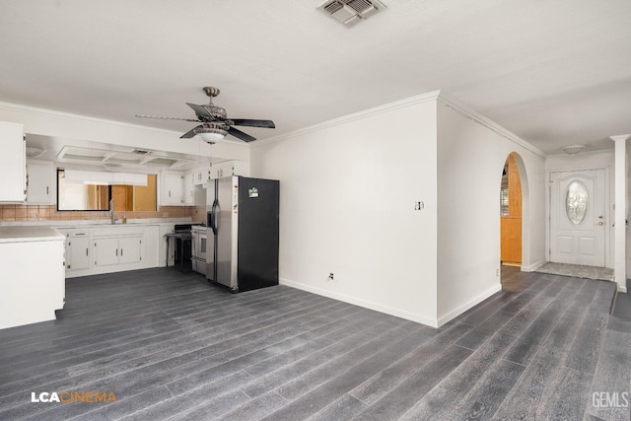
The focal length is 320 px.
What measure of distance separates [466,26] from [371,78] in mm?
1003

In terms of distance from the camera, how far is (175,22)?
2125 mm

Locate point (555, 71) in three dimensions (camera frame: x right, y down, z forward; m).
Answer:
(2.16, -1.25, 2.84)

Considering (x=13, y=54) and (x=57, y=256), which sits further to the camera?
(x=57, y=256)

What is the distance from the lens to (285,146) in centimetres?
525

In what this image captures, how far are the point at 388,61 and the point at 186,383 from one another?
117 inches

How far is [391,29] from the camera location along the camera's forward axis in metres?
2.19

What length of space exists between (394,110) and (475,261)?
2247 mm

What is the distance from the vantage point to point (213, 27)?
7.18 ft

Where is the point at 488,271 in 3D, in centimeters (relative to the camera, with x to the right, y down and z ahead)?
(247, 87, 452)

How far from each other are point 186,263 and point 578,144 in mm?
8158

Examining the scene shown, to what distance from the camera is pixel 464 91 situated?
3320 mm

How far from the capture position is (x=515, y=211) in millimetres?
6836

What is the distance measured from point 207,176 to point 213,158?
4.00ft

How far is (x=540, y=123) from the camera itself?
454 cm

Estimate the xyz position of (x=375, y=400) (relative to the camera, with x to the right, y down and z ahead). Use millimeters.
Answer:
(392, 1249, 2080)

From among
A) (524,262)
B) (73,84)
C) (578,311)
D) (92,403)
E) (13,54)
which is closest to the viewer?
(92,403)

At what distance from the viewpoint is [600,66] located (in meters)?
2.74

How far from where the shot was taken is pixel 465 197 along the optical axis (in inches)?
155

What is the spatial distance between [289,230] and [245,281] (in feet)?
3.50

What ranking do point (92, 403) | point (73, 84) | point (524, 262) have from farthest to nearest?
1. point (524, 262)
2. point (73, 84)
3. point (92, 403)

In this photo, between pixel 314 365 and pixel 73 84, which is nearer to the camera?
pixel 314 365

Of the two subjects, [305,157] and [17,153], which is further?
[305,157]
